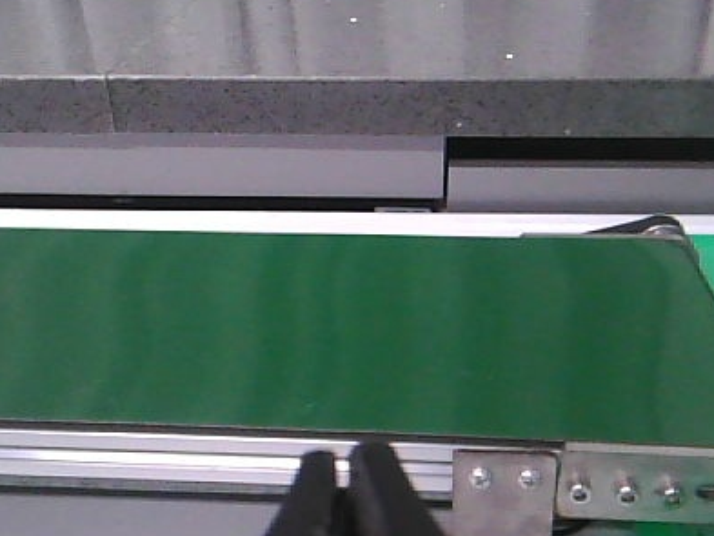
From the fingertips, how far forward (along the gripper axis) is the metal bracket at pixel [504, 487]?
Around 0.140m
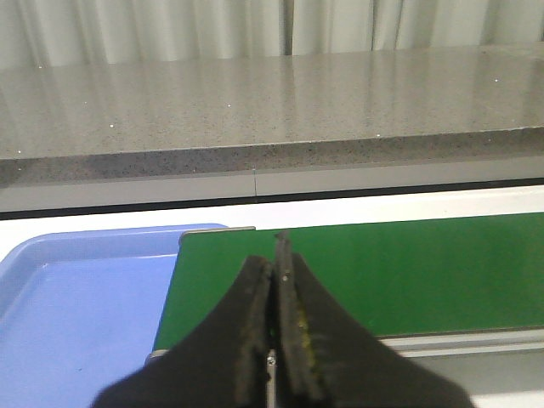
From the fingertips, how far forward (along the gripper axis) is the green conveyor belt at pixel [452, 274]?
Around 0.215m
